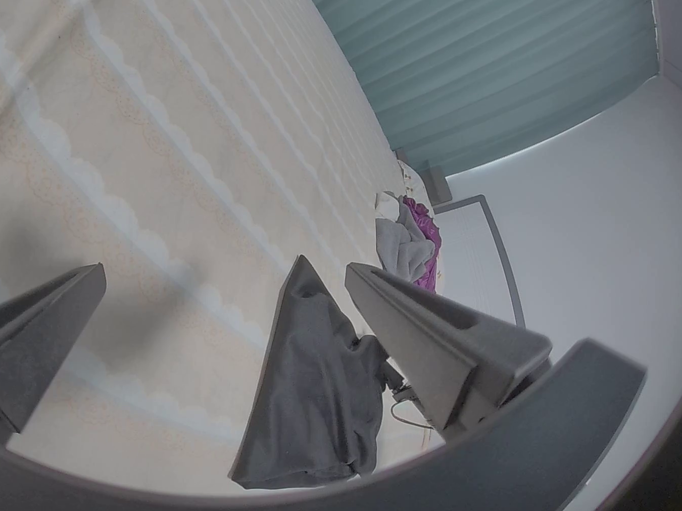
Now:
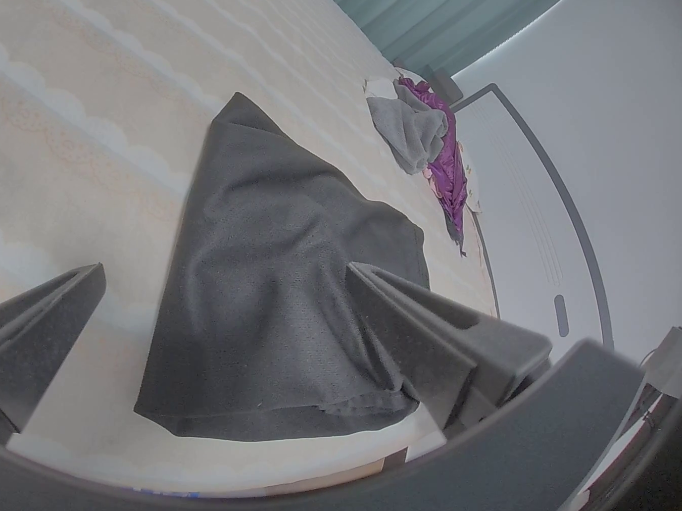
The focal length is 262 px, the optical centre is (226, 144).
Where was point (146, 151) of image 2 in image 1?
[252, 324]
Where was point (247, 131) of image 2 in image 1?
[310, 301]
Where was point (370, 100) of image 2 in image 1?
[377, 221]
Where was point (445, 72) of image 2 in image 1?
[441, 171]
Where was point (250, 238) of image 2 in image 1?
[299, 378]
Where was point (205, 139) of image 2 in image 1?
[281, 304]
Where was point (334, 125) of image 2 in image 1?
[350, 260]
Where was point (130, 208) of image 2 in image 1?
[242, 368]
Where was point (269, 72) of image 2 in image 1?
[320, 220]
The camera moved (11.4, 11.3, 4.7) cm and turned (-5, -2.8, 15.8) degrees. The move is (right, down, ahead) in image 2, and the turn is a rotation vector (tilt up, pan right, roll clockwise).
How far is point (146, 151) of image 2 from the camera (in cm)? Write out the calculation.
Match in image 1: (252, 324)
Lens distortion: too large to triangulate
Estimated depth: about 15.0 cm
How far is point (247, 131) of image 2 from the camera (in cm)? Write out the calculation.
Match in image 1: (310, 301)
Lens distortion: too large to triangulate
Estimated depth: about 18.6 cm
